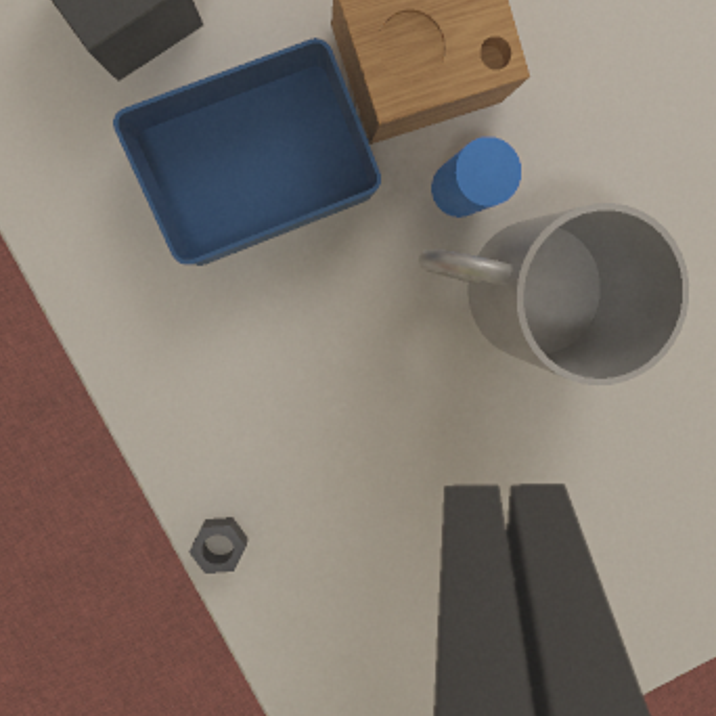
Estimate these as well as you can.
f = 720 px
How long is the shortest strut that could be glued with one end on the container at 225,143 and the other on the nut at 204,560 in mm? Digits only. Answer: 136
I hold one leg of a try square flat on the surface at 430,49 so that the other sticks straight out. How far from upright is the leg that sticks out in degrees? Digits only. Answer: 1
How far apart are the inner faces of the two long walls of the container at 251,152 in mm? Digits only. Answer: 70
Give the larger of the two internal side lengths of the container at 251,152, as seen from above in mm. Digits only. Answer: 100
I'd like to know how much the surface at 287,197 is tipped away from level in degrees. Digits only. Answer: 0
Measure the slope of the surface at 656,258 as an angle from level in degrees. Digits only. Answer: 90
